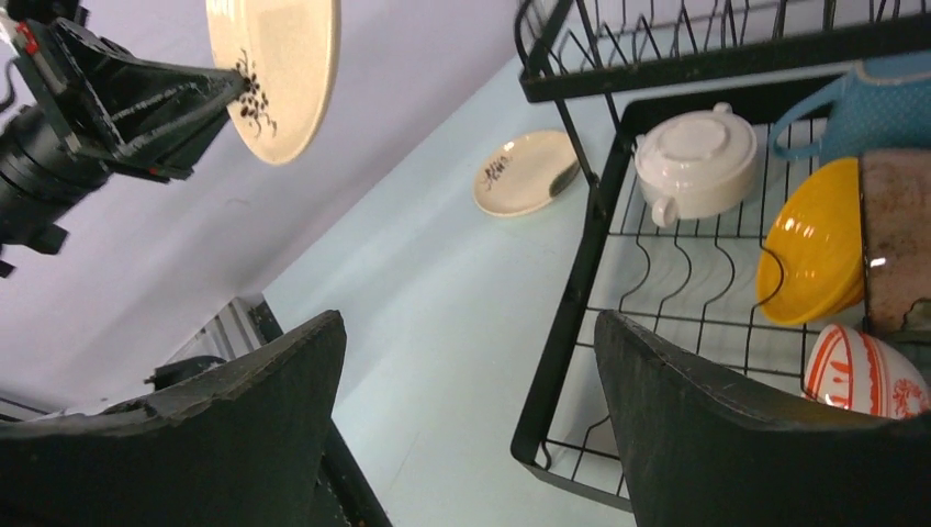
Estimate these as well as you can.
- From the tips of the fingers, how far forward along the approach axis is the speckled round cream plate at (272, 35)?
- The speckled round cream plate at (272, 35): 18.8 cm.
- Which direction and how far sideways to align the fingertips with the rack at (673, 275)?
- About 18.7 cm to the right, I think.
- Operator question: is the speckled round cream plate at (272, 35) to the gripper's left in this view? Write 1 for yes and 0 for no.
- 1
- In gripper-forward terms, how far away is the rack at (673, 275) from the tips?
- 18.4 cm.
